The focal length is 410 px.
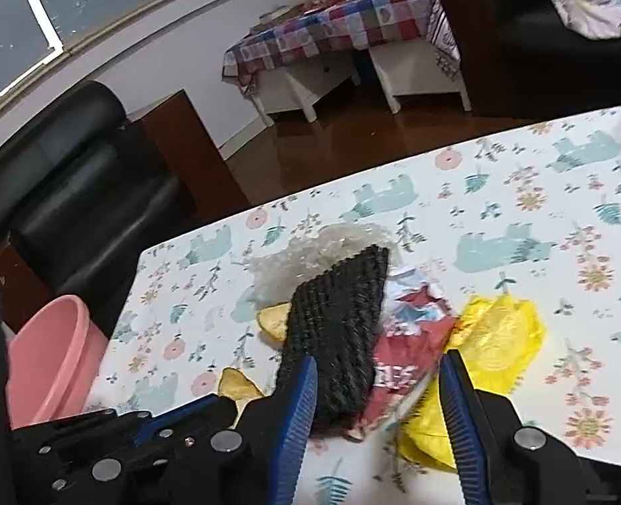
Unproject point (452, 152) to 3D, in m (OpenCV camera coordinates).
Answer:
(0.117, -0.085, 0.324)

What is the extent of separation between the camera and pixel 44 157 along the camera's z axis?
4.504 ft

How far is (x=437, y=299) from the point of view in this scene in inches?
9.01

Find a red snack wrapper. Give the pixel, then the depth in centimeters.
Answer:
[406, 360], 18.6 centimeters

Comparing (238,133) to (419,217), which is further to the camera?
(238,133)

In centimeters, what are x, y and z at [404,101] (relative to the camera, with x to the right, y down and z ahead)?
(40.1, -68.0, 172.5)

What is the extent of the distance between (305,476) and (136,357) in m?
0.213

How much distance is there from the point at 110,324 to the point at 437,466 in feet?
4.056

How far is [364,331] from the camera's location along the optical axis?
0.611ft

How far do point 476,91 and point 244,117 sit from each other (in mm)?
1351

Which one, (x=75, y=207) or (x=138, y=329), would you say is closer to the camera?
(x=138, y=329)

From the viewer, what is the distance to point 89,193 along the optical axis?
56.54 inches

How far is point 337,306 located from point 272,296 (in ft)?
0.304

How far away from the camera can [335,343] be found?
18.3cm

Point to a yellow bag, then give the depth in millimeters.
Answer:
(493,342), 172 millimeters

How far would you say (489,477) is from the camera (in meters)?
0.064

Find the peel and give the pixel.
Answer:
(240, 382)

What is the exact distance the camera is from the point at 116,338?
0.359m

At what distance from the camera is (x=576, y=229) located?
22.0 cm
